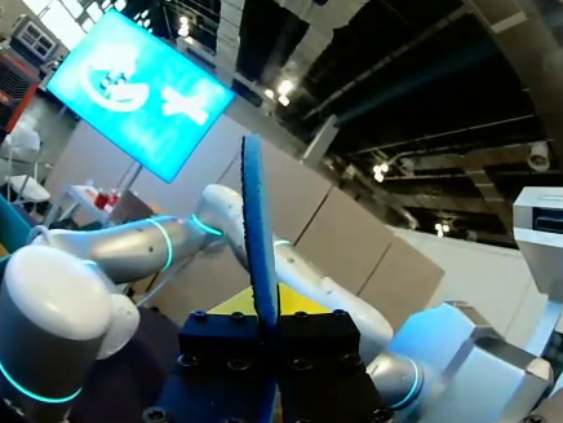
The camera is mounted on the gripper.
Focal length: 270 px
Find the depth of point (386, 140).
647.5 cm
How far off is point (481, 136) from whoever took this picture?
440.2 cm
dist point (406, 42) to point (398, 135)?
254.7 cm
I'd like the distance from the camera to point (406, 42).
393.3 cm
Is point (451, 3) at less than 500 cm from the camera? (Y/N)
Y
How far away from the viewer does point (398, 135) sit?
610.2 cm
